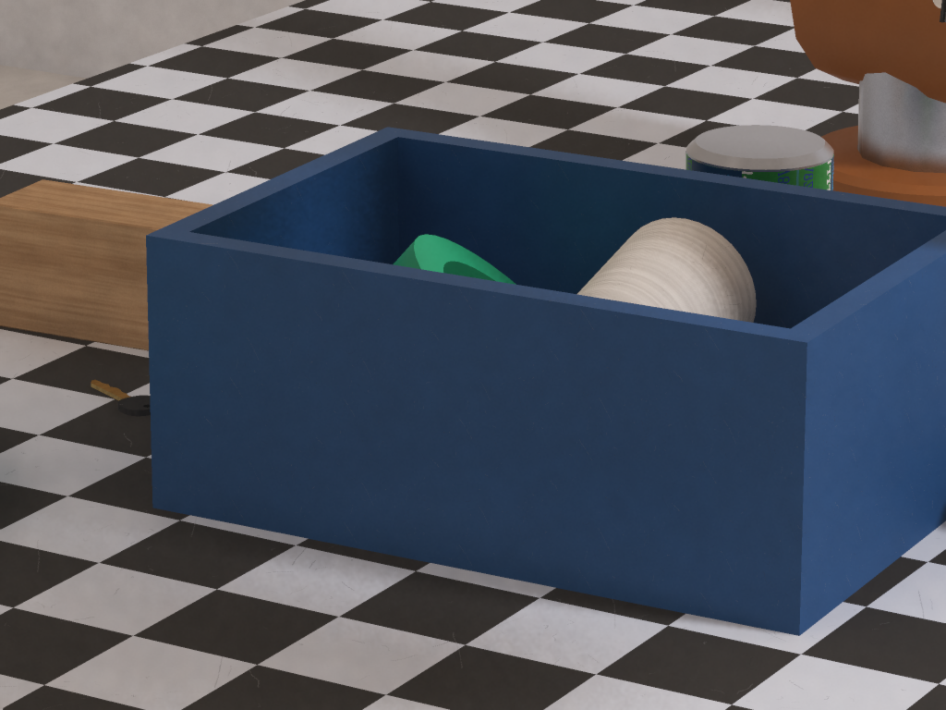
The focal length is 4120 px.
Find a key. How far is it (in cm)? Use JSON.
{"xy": [125, 399], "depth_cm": 187.1}
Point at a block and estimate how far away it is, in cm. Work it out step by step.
Location: (80, 260)
Edge pixels: (86, 339), (108, 189)
Apparent span = √((108 - 86)² + (339 - 189)²) = 152 px
Actual span ≈ 7.5 cm
Distance from the camera = focal length × actual span / apparent span = 4120 × 7.5 / 152 = 203.3 cm
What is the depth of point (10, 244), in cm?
196.9
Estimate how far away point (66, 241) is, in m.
1.953
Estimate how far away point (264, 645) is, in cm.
159.7
